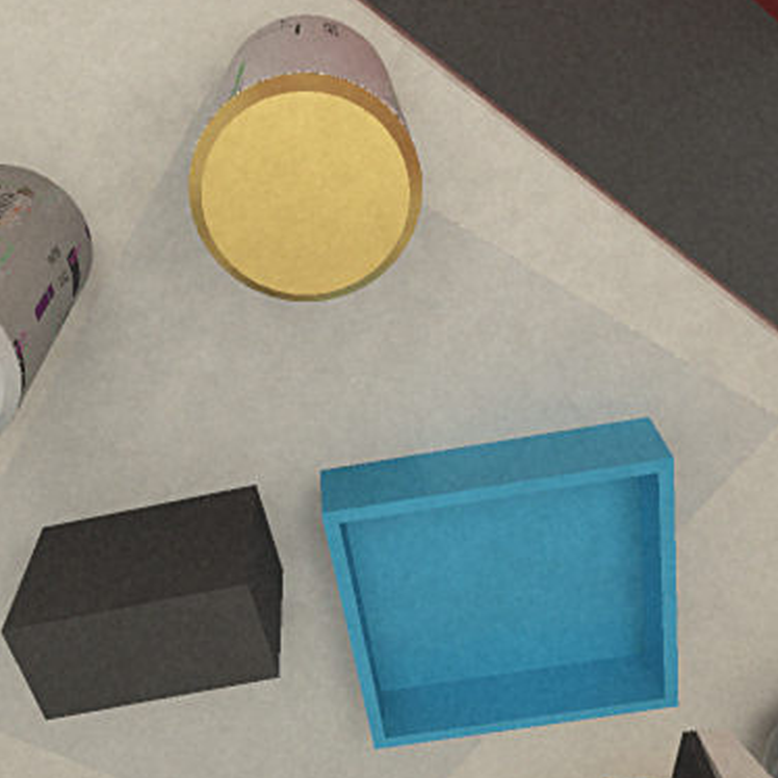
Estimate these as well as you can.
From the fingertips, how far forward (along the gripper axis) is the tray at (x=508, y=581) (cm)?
about 32.5 centimetres
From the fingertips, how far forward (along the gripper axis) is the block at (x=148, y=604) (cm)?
about 25.5 centimetres
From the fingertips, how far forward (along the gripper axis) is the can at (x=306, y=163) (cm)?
about 20.7 centimetres
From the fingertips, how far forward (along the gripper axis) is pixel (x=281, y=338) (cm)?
about 32.9 centimetres
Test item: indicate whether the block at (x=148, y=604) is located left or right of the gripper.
left
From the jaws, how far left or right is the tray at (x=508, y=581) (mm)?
96 millimetres right
